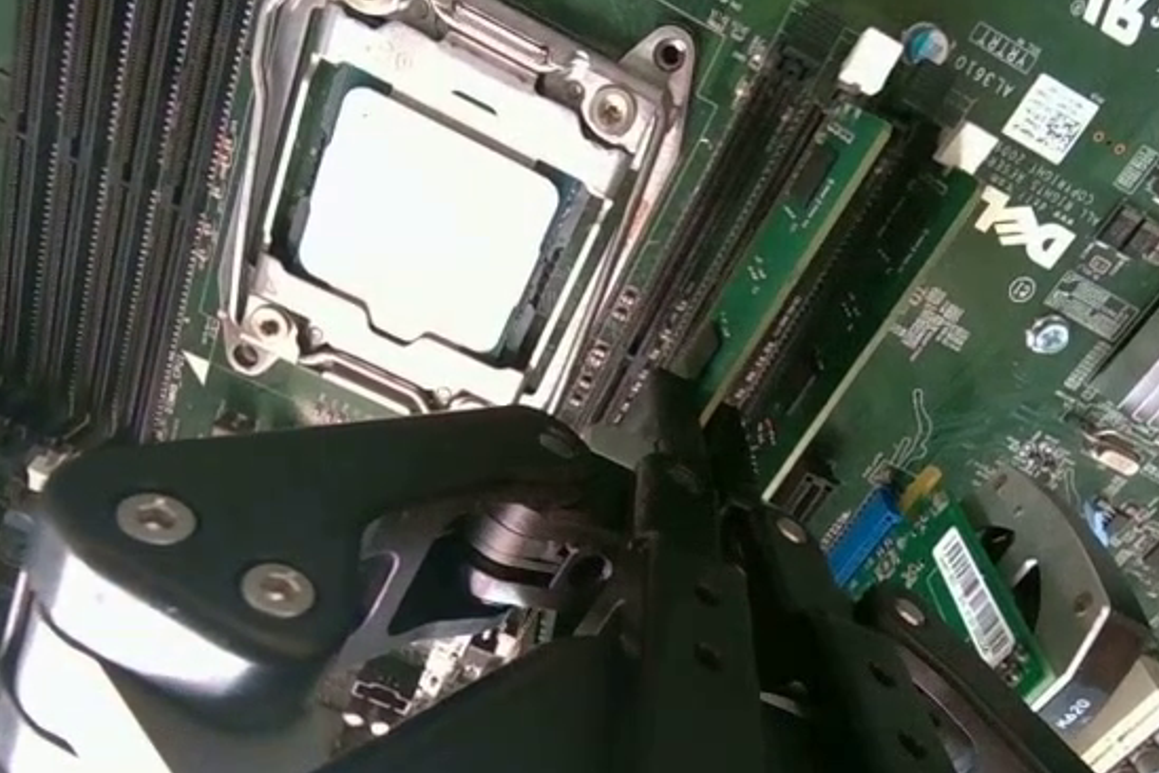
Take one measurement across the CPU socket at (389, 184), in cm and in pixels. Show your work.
Physical size ≈ 7.6 cm
Opposite edges: (249, 152), (635, 242)
Apparent size = √((635 - 249)² + (242 - 152)²) = 396 px
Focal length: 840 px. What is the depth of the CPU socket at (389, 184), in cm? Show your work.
Distance from the camera = focal length · physical size / apparent size = 840 · 7.6 / 396 = 16.1 cm
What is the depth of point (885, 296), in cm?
14.1
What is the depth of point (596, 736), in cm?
7.8
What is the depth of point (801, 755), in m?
0.088
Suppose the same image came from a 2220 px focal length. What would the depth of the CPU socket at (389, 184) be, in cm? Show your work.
Distance from the camera = focal length · physical size / apparent size = 2220 · 7.6 / 396 = 42.6 cm
